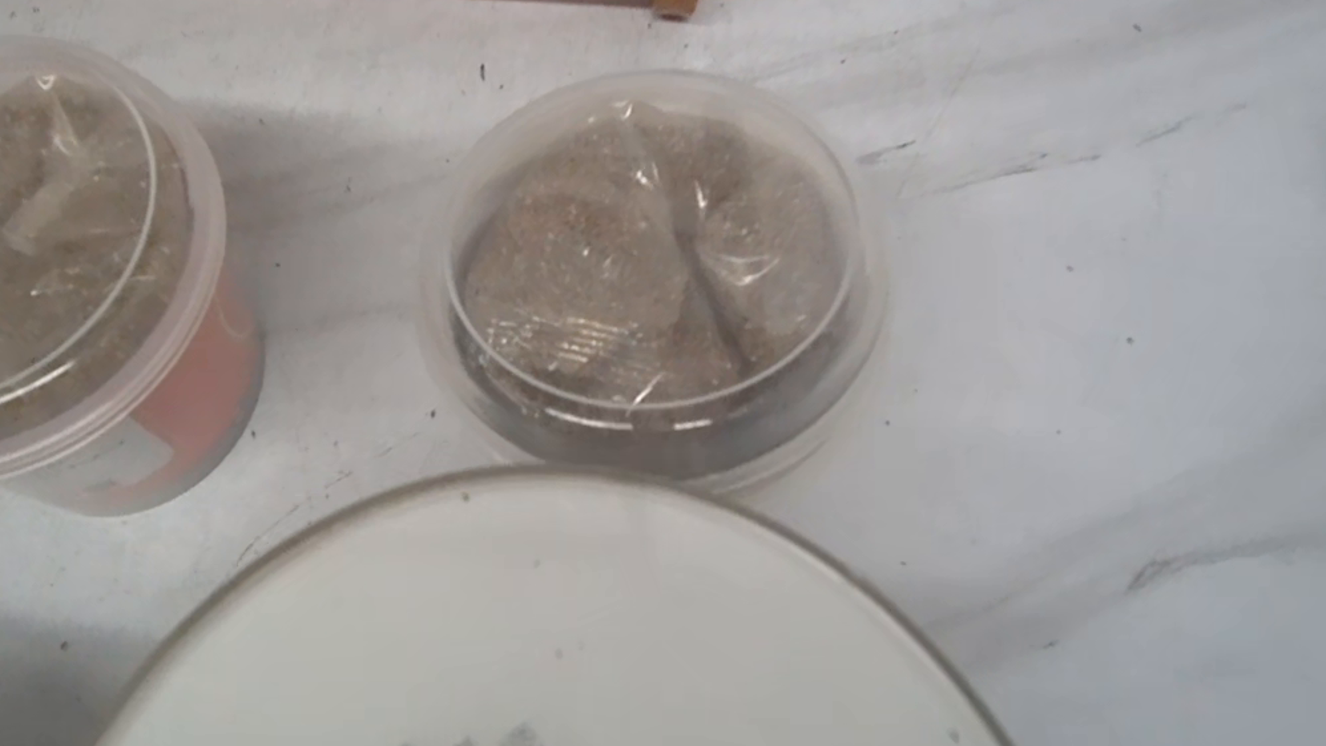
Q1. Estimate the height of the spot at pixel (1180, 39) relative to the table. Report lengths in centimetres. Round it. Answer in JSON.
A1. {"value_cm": 0}

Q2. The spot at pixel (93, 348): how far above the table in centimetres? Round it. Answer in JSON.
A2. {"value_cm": 6}

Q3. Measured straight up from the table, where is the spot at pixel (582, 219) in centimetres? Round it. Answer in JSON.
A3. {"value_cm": 6}

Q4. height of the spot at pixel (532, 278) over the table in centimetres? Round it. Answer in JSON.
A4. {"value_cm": 5}

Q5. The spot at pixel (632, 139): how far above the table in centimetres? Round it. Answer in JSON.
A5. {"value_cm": 6}

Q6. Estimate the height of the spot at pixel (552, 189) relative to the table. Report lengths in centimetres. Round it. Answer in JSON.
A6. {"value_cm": 5}

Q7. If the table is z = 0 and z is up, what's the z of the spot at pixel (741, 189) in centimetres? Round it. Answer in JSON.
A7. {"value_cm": 6}

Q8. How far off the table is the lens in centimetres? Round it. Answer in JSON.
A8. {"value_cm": 19}

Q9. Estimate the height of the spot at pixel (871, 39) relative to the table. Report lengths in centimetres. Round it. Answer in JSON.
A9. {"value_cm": 0}

